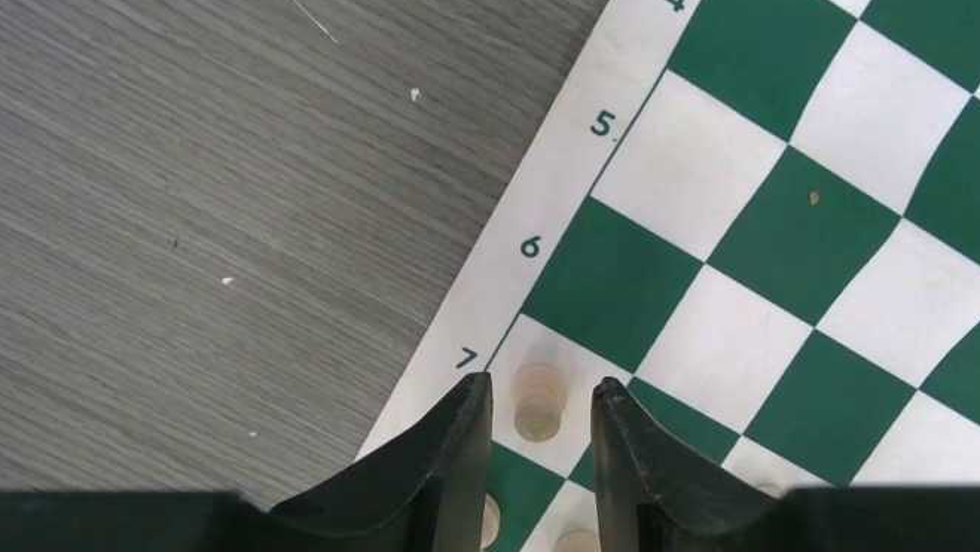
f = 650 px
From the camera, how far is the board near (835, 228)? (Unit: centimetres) The camera is 17cm from the board near (835, 228).
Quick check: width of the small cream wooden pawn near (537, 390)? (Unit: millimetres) Just about 14mm.
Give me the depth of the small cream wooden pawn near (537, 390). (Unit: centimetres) Roughly 18cm.
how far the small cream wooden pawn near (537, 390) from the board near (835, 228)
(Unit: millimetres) Best guess: 92mm.
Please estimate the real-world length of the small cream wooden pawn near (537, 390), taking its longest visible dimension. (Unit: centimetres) That's around 2cm.
